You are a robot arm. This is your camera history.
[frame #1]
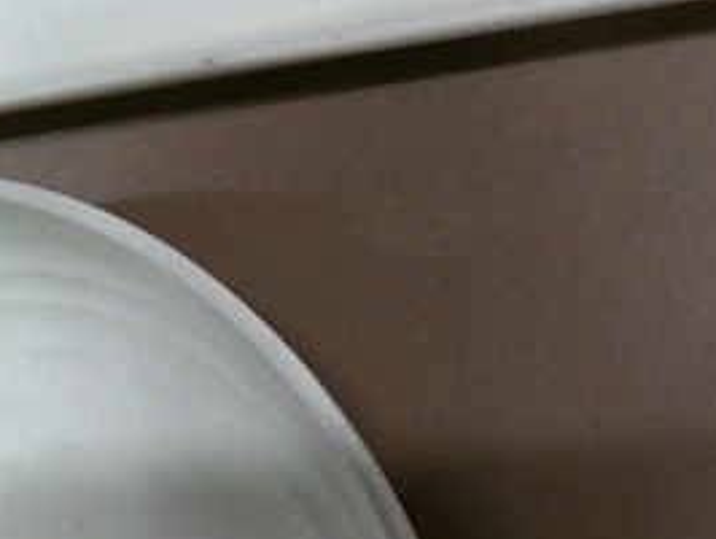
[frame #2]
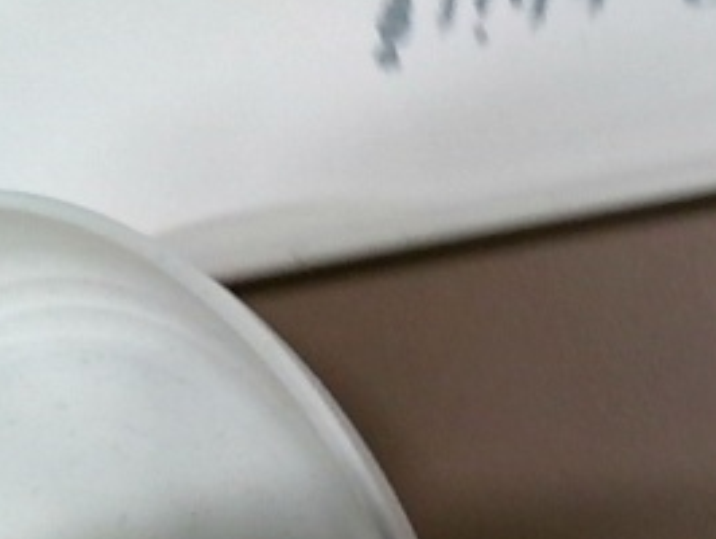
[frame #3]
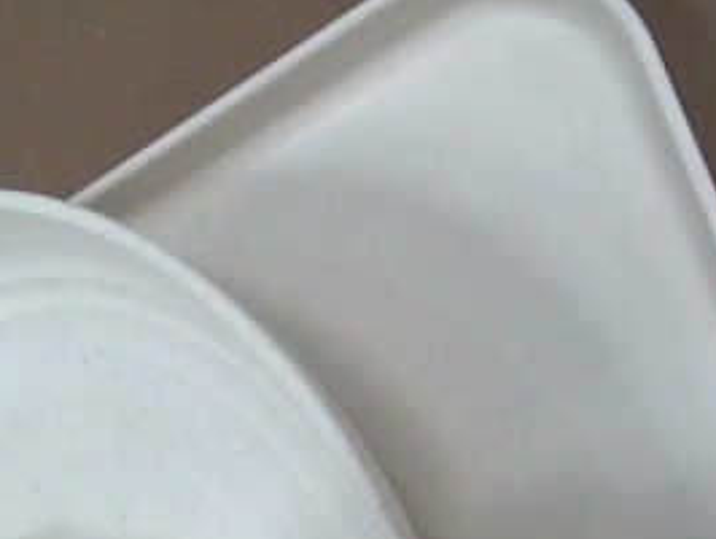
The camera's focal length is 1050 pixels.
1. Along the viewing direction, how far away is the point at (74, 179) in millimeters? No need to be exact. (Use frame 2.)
Approx. 239 millimeters
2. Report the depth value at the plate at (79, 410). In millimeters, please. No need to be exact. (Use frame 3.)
Approx. 200 millimeters
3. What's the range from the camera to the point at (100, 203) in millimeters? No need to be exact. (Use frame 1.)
Approx. 201 millimeters
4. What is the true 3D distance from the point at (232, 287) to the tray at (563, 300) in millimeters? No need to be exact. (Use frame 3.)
Approx. 70 millimeters
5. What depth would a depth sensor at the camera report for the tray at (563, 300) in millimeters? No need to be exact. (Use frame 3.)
Approx. 176 millimeters
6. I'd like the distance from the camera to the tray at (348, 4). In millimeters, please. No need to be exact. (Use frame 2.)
Approx. 214 millimeters
